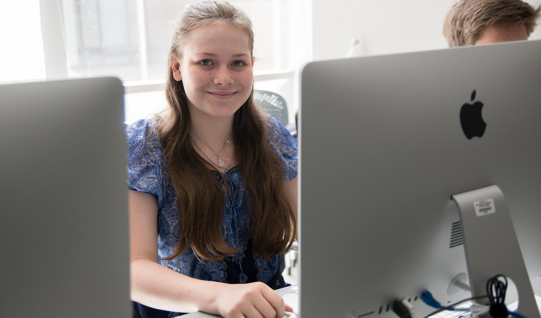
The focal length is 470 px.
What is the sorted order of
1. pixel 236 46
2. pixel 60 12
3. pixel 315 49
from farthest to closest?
pixel 315 49 > pixel 60 12 > pixel 236 46

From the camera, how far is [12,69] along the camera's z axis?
2.32 meters

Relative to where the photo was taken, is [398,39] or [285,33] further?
[285,33]

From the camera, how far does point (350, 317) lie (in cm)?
69

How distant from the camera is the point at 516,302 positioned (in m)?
0.82

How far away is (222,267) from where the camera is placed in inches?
47.6

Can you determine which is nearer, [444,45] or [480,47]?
[480,47]

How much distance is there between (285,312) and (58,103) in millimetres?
599

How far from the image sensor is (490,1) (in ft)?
4.55

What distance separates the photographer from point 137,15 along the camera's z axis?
2.95m

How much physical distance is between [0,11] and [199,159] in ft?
5.52

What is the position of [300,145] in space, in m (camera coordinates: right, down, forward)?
(0.04, -0.02, 0.60)

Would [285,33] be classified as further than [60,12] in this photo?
Yes

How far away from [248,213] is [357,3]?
225 cm

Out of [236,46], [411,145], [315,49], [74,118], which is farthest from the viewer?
[315,49]

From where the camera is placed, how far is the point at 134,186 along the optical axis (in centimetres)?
113

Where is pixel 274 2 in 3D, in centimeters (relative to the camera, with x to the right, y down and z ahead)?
(3, -124, 367)

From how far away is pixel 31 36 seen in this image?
2.39 metres

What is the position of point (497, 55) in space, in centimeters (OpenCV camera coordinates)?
(37, -17, 75)

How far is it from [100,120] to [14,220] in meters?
0.14

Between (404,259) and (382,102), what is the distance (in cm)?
25

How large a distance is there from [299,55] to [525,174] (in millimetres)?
2983

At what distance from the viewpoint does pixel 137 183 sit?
113cm
